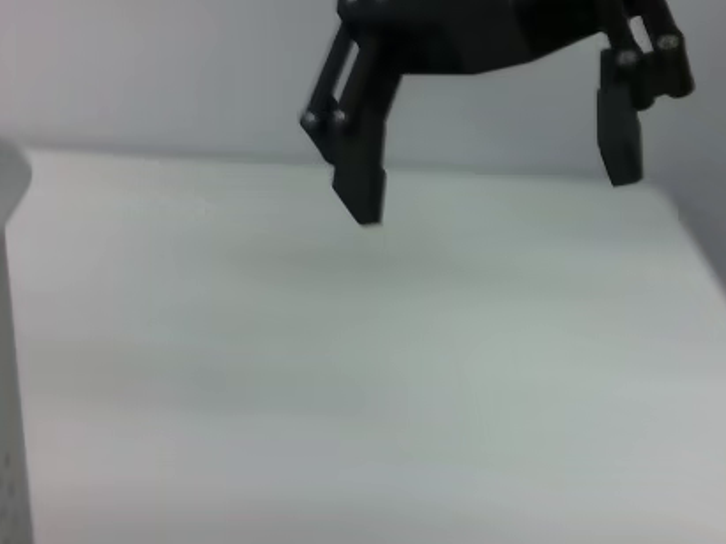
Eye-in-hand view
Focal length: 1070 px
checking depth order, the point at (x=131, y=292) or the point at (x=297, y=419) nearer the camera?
The point at (x=297, y=419)
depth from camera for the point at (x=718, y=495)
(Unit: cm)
About 48.1 cm
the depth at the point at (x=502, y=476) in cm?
About 48.4 cm
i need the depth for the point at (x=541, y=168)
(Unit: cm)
About 84.2 cm
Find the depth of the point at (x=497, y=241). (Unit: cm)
About 71.9 cm
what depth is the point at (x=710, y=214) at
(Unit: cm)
About 85.6 cm
